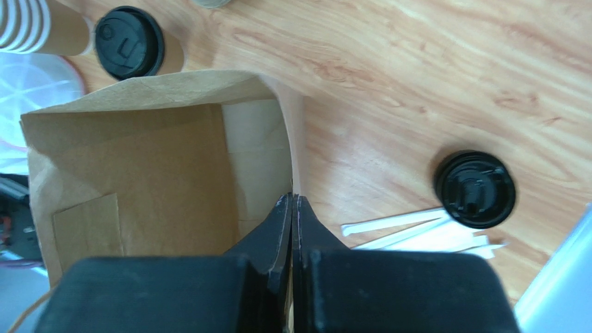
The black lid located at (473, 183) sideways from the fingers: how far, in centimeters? 23.4 cm to the right
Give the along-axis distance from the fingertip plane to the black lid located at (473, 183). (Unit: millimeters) Roughly 143 mm
